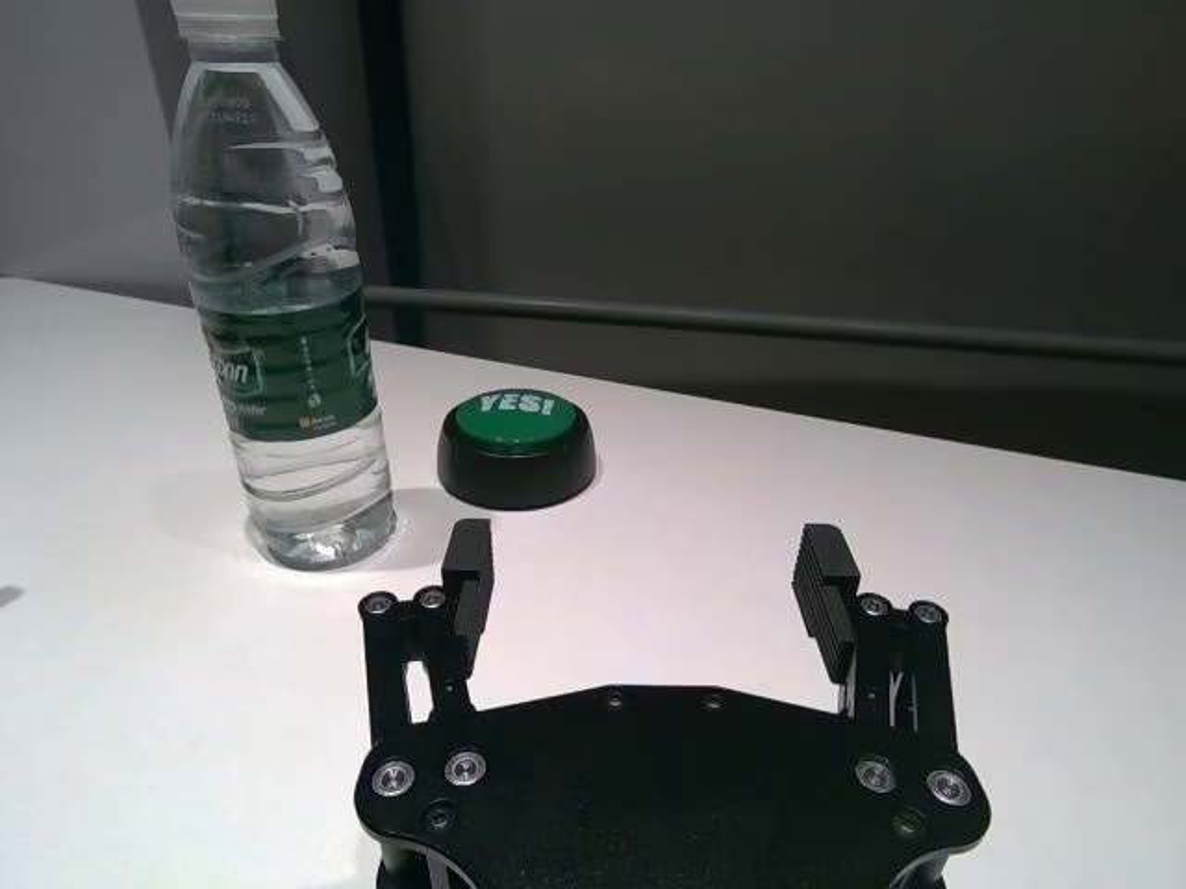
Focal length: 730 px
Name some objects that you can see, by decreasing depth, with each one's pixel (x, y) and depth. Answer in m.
- green and black button: [501, 449], 0.370 m
- clear plastic water bottle: [264, 212], 0.250 m

